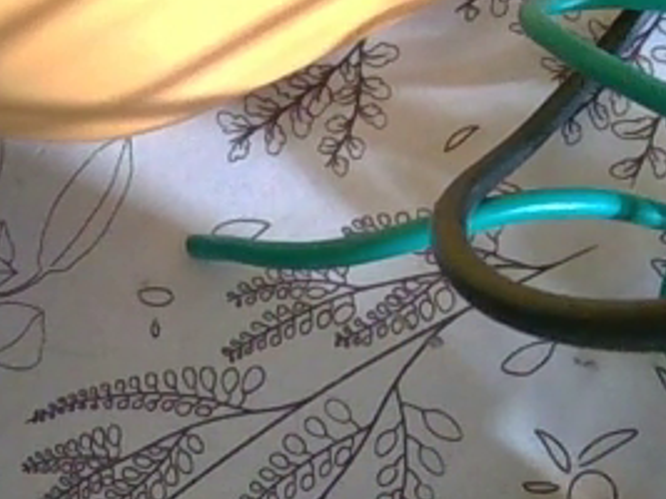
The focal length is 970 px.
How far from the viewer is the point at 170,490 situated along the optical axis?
0.114 meters

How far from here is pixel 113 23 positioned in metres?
0.082

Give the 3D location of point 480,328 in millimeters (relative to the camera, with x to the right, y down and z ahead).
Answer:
(16, 9, 115)

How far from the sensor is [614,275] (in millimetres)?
115

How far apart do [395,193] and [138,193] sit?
0.032m

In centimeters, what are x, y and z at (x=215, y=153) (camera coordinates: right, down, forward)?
(-1.5, -1.2, 12.3)

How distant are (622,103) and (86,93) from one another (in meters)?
0.064

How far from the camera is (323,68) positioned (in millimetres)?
125

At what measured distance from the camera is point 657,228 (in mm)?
116

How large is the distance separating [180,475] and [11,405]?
2.3 cm

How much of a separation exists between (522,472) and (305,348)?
0.027 m

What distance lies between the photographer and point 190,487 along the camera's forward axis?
114 mm

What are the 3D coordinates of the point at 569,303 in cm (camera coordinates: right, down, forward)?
(1.5, 0.3, 6.6)

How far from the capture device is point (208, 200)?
0.122 meters

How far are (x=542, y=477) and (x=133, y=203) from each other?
0.190 ft

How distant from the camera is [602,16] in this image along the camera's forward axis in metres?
0.122

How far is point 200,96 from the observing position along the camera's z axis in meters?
0.110
